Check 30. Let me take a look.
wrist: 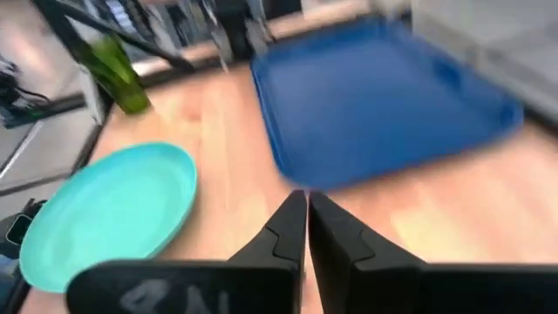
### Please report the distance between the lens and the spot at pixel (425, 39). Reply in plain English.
Depth: 57.4 cm.

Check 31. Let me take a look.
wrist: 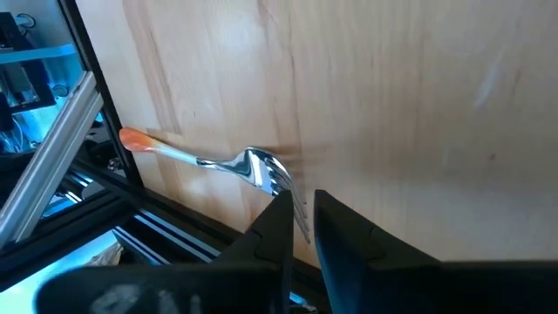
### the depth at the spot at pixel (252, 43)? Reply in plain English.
11.1 cm.

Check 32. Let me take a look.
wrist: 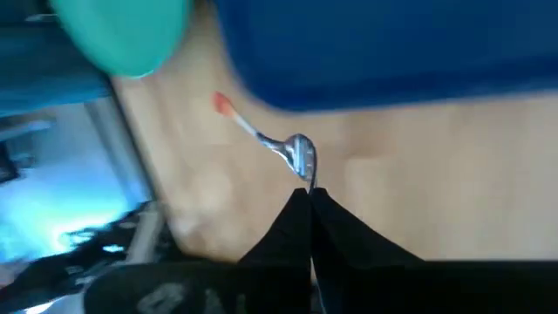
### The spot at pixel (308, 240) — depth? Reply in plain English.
It's roughly 6.7 cm from the lens.

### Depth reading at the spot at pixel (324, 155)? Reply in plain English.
It's about 29.4 cm away.

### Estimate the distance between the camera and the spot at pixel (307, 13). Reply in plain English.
It's roughly 24.5 cm from the lens.

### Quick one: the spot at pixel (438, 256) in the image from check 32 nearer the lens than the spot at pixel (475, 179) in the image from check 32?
no

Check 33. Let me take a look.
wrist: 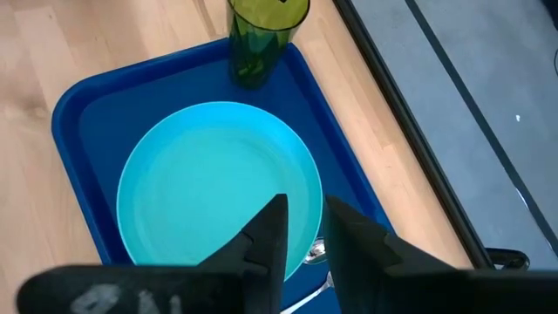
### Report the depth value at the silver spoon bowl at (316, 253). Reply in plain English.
Its depth is about 38.7 cm.

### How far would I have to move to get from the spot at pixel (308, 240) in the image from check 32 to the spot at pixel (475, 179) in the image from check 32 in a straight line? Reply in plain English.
It's about 22.7 cm.

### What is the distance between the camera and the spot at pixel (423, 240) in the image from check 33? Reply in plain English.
About 43.6 cm from the camera.

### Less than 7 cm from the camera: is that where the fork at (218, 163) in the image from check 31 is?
no

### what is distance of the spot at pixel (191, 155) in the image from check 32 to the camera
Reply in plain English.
39.4 cm, roughly.

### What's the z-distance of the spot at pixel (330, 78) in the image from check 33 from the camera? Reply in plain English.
About 47.1 cm.

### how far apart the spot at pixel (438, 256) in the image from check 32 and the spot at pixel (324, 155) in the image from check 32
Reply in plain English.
roughly 14.9 cm

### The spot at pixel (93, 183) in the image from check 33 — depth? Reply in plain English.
The spot at pixel (93, 183) in the image from check 33 sits about 35.3 cm away.

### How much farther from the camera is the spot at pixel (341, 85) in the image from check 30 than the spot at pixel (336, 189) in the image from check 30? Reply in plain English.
The spot at pixel (341, 85) in the image from check 30 sits 16.5 cm further back.

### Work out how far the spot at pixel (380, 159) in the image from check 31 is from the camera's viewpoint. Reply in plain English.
9.7 cm or so.

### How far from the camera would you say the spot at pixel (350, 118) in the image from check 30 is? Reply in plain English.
It's about 45.9 cm away.

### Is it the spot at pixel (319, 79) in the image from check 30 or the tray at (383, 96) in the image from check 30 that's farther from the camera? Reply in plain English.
The spot at pixel (319, 79) in the image from check 30 is the more distant one.

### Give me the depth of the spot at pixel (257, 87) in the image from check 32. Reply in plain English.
Roughly 29.0 cm from the viewpoint.

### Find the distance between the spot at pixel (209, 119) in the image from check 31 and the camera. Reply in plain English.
14.9 cm or so.

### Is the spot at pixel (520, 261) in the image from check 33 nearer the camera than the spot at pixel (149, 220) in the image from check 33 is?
no

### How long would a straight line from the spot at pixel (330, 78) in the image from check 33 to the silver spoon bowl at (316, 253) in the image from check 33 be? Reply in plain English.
I'd say 28.0 cm.

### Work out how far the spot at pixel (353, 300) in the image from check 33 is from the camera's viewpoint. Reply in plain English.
Roughly 7.9 cm from the viewpoint.

